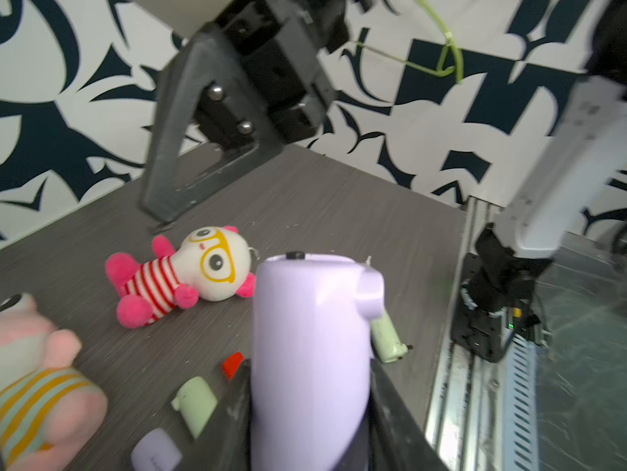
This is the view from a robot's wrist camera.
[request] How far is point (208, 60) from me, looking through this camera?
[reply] Its depth is about 12.7 centimetres.
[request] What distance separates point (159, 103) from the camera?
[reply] Approximately 12.2 centimetres.
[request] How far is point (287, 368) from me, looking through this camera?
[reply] The camera is 7.0 centimetres from point (287, 368).
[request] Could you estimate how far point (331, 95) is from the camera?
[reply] About 14.7 centimetres from the camera.
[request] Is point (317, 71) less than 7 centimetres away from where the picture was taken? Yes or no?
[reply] no
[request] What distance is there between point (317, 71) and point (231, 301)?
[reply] About 36.9 centimetres.
